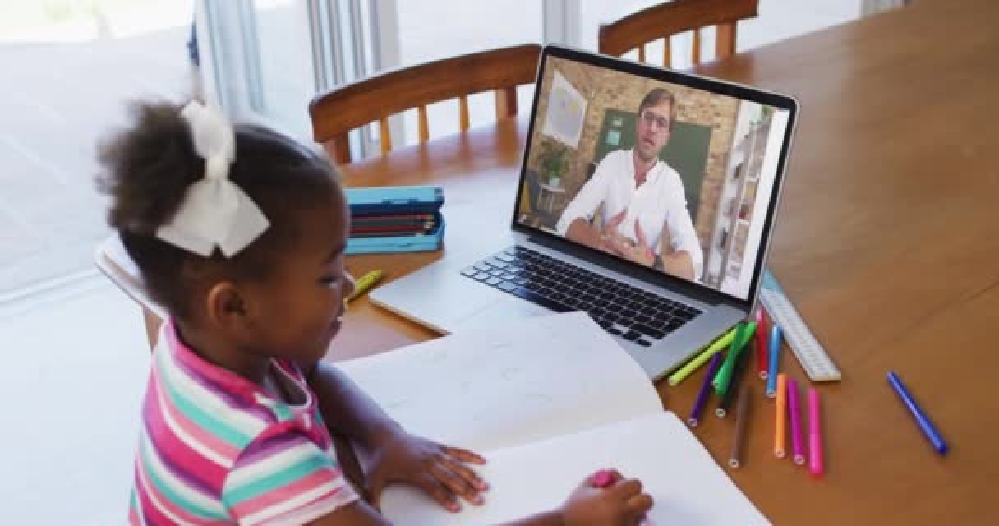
the notebook page located at [510, 382] major axis length - 0.29 meters
the laptop located at [626, 211] width (real) - 0.36 meters
foreground pick, the notebook page located at [510, 382] vs the white hair bow located at [214, 193] - the white hair bow
